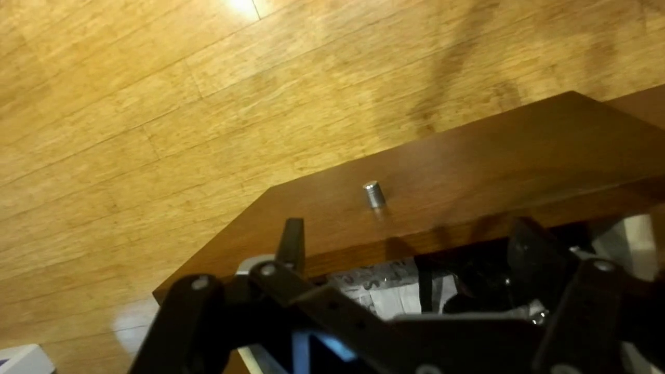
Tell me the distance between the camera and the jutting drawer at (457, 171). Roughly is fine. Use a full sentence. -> Looking through the camera, the jutting drawer at (457, 171) is about 0.3 metres away.
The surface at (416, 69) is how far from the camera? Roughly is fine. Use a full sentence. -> From the lens, the surface at (416, 69) is about 1.1 metres away.
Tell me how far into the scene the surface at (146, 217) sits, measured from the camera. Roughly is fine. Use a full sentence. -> As far as I can tell, the surface at (146, 217) is 1.6 metres from the camera.
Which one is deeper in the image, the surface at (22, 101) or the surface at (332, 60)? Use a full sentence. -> Checking the surface at (332, 60) against the surface at (22, 101), the farther from the camera turns out to be the surface at (22, 101).
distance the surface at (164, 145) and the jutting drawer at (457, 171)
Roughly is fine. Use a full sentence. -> The direct distance between the surface at (164, 145) and the jutting drawer at (457, 171) works out to 1.4 metres.
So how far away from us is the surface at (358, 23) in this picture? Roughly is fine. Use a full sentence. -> The z-distance from the camera to the surface at (358, 23) is 1.1 metres.
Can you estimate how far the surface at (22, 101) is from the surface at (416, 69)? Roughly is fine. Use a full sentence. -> As the crow flies, the surface at (416, 69) to the surface at (22, 101) is 1.5 metres.
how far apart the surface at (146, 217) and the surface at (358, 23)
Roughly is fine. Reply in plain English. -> Straight-line distance, the surface at (146, 217) to the surface at (358, 23): 1.1 metres.
